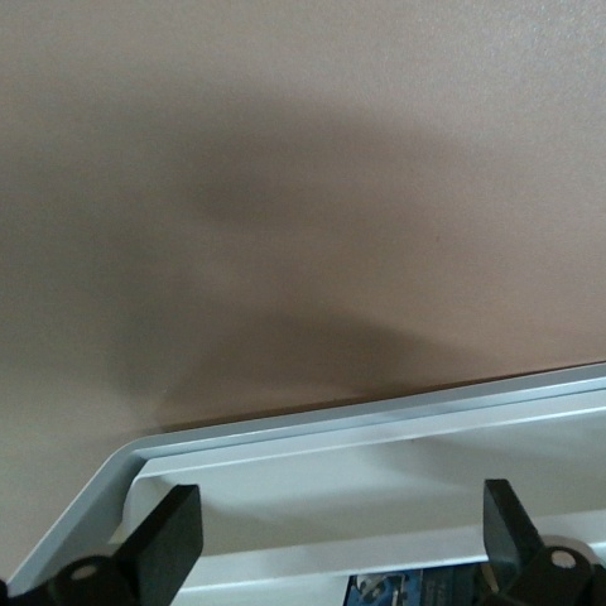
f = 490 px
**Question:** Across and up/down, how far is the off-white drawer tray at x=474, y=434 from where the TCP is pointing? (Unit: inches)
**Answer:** 2.0 right / 0.2 up

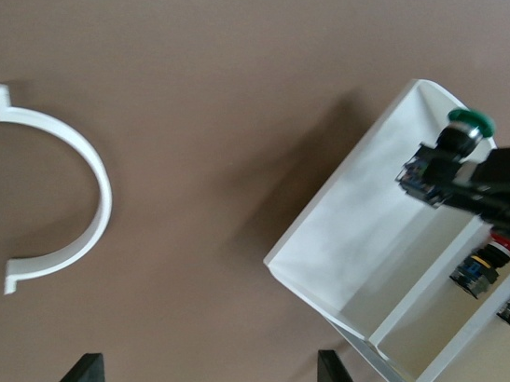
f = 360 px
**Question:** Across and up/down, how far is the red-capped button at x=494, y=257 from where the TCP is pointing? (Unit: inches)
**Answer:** 12.1 right / 0.0 up

